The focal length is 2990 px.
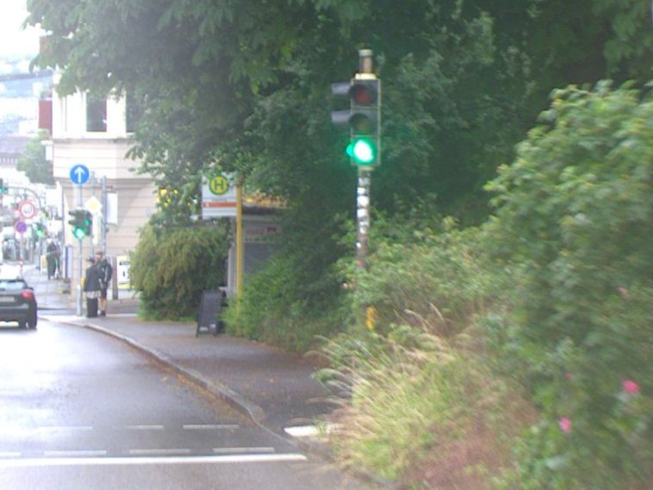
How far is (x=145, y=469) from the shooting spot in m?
23.7

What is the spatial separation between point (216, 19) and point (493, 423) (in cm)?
1370

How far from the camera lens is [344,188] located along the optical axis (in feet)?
151

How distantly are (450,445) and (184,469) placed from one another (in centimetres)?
467

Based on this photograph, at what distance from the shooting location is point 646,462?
12750 mm

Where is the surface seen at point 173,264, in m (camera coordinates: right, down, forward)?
(-4.02, 0.50, 78.63)

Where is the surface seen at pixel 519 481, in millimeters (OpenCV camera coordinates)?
(1037, 1264, 16121)

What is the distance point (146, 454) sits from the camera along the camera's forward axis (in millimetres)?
25624

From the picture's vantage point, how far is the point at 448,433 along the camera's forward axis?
1974 cm

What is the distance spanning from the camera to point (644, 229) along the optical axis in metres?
11.7

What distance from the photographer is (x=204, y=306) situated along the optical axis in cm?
7848

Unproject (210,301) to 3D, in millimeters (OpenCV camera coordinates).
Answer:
(-3012, 1460, 78021)

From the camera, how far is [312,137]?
1731 inches

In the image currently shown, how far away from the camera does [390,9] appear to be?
30664 millimetres
